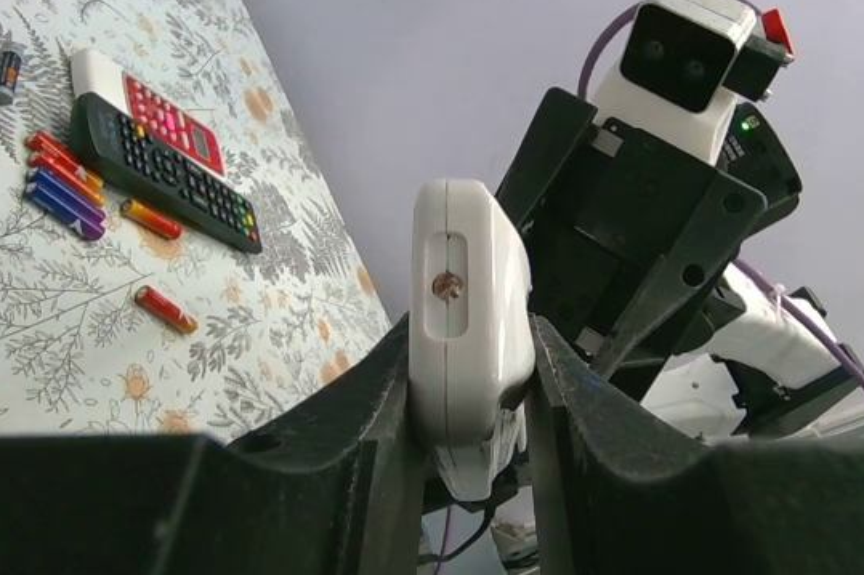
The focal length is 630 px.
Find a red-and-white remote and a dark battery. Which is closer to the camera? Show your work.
Red-and-white remote: at (96, 74), depth ≈ 38.7 cm
Dark battery: at (10, 53), depth ≈ 33.7 cm
Comparison: 33.7 < 38.7
Closer to the camera: dark battery
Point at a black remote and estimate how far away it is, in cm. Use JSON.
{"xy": [109, 143], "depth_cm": 35.8}
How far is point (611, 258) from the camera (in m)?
0.261
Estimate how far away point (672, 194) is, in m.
0.252
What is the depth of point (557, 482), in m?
0.077
